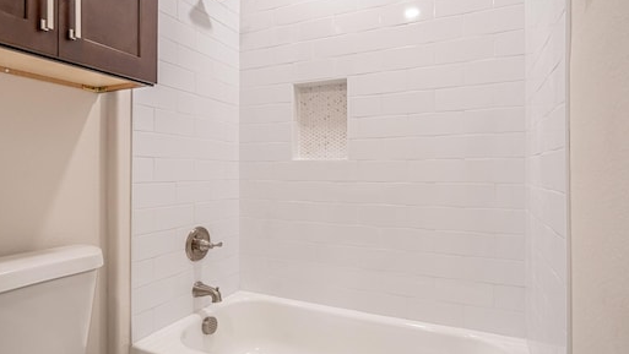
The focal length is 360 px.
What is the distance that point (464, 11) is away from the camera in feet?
5.32

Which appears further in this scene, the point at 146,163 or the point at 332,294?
the point at 332,294

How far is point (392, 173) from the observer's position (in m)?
1.77

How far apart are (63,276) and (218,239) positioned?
0.91 m

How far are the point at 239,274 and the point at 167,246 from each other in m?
0.61

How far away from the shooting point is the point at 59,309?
1055 mm

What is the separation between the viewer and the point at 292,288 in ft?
6.56

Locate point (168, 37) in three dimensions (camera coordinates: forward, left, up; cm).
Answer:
(161, 67, 65)

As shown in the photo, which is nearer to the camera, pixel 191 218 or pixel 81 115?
pixel 81 115

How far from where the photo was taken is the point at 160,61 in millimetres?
1568

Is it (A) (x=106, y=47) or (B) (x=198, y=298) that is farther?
(B) (x=198, y=298)

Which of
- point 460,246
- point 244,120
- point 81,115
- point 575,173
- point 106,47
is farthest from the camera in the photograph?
point 244,120

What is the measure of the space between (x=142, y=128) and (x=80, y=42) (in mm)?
560

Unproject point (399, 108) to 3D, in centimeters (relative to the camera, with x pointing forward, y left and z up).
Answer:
(175, -42, 34)

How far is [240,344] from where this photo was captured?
6.36 ft

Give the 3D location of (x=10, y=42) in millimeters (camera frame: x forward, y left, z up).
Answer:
(807, 712, 316)

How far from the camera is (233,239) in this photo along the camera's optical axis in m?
2.06

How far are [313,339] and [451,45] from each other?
1.62 meters

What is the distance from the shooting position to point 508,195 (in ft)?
5.18

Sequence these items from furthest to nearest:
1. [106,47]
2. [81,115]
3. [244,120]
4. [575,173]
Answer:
1. [244,120]
2. [81,115]
3. [106,47]
4. [575,173]

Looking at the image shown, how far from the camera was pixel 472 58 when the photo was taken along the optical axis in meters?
1.61

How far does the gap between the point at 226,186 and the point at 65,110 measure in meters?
0.91

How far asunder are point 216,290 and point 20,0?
1379 millimetres
